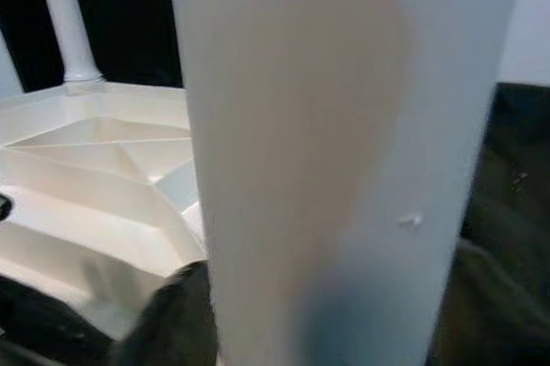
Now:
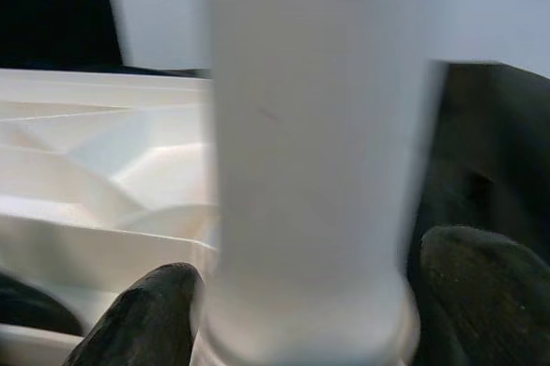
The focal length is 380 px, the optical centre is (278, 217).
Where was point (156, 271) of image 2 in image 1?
on the gripper
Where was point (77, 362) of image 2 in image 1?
on the gripper
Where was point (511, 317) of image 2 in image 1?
on the gripper
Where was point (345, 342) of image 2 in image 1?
out of view
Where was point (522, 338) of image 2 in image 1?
on the gripper
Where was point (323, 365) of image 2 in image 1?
out of view
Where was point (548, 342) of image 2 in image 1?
on the gripper
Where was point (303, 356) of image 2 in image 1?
out of view
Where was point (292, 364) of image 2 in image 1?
out of view
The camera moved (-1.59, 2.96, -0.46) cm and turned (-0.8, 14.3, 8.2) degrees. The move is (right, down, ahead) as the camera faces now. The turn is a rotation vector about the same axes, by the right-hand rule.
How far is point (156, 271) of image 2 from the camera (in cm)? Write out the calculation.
Same point in image 1: it moves with the camera, so can't triangulate
Estimated depth ≈ 8.9 cm
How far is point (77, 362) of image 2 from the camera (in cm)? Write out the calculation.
Same point in image 1: it moves with the camera, so can't triangulate
Estimated depth ≈ 5.9 cm
